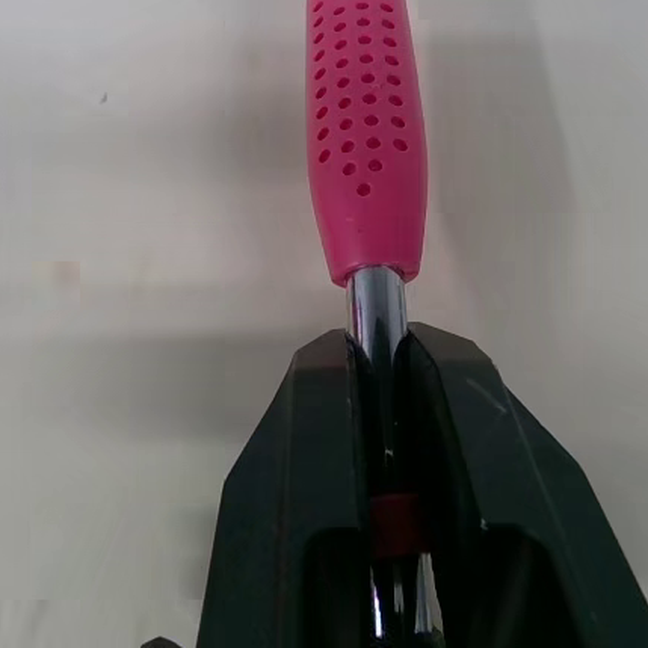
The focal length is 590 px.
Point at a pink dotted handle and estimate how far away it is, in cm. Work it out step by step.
Location: (367, 138)
Opposite edges: (307, 105), (418, 98)
Size in pixels = √((418 − 307)² + (105 − 98)²) = 111 px
Real size ≈ 2.1 cm
Depth = focal length × real size / size in pixels = 590 × 2.1 / 111 = 11.2 cm
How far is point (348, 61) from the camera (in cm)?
10.8
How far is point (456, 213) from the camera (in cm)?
12.5
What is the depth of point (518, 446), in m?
0.065
